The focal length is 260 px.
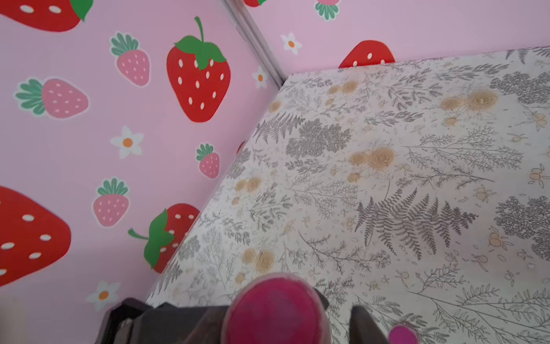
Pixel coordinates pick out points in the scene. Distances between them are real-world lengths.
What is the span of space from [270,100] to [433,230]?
0.594 m

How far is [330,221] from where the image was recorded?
0.439 meters

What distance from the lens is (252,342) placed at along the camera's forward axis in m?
0.073

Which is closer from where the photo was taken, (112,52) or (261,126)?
(112,52)

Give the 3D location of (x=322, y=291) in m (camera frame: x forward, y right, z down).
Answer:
(0.382, 0.070, 0.163)

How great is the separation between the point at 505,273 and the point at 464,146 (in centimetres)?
17.6

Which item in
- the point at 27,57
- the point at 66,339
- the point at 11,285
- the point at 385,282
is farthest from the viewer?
the point at 66,339

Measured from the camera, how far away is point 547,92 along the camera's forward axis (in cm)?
36.3

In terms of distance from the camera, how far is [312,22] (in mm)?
635

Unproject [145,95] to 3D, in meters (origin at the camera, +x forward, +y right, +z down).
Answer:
(0.578, -0.277, -0.152)

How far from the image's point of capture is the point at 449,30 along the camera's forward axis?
0.493 m

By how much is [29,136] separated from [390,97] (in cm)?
65.6

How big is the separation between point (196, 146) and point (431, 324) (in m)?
0.583

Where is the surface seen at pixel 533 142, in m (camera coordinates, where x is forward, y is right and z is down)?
(0.338, 0.344, -0.036)

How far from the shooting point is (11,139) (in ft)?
1.484

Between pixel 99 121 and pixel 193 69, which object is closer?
pixel 99 121

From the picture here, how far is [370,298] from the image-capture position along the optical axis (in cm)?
34.2

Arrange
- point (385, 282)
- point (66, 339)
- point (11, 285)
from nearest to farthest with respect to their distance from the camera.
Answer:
point (385, 282), point (11, 285), point (66, 339)

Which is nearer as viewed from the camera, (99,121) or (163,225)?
(99,121)

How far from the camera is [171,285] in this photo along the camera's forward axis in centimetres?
56.5

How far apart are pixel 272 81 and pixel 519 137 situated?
616mm

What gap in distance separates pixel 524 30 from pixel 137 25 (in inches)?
28.11

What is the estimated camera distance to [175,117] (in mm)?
629
